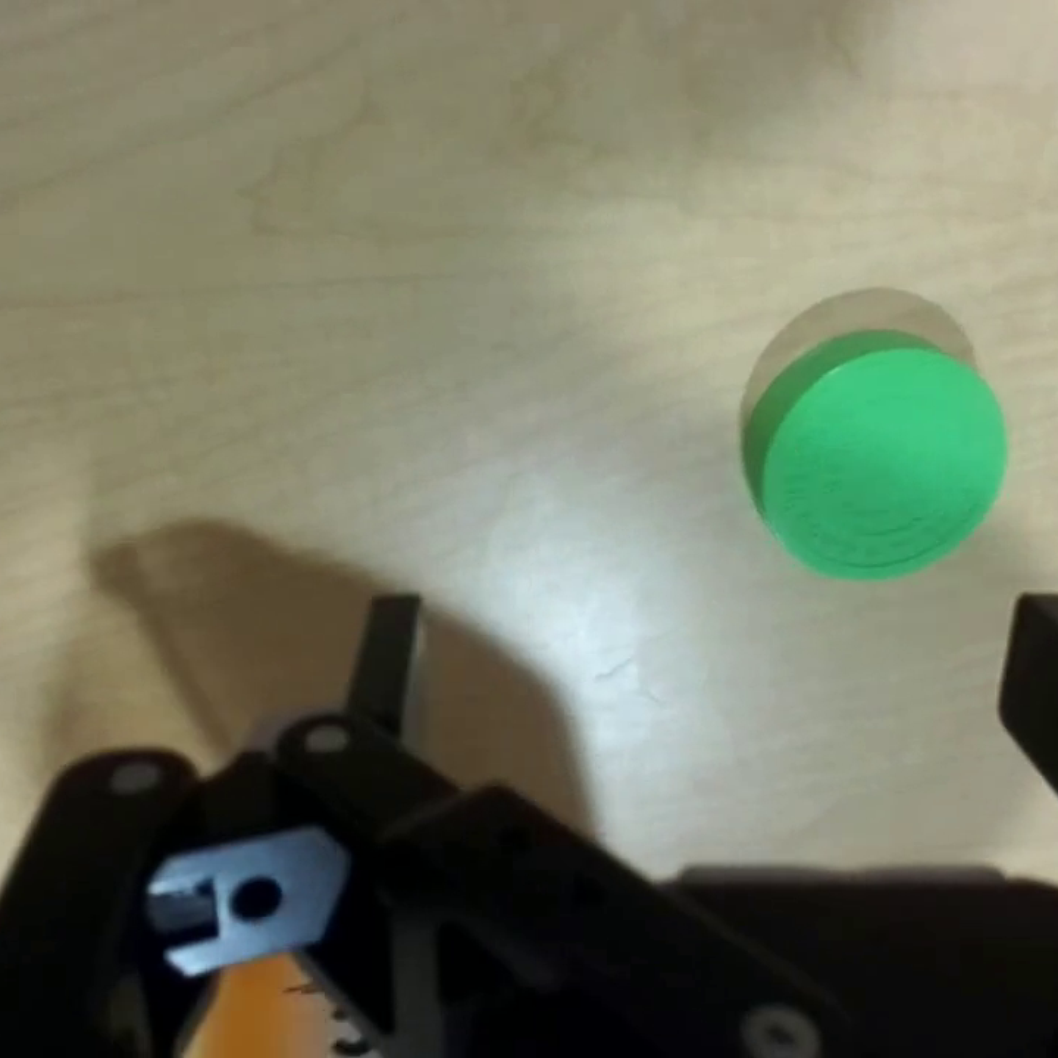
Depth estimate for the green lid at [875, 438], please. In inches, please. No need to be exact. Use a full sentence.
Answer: The camera is separated from the green lid at [875, 438] by 12 in.
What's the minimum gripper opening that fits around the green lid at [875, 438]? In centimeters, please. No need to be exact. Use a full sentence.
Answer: The physical width of the green lid at [875, 438] comes out to 7 cm.
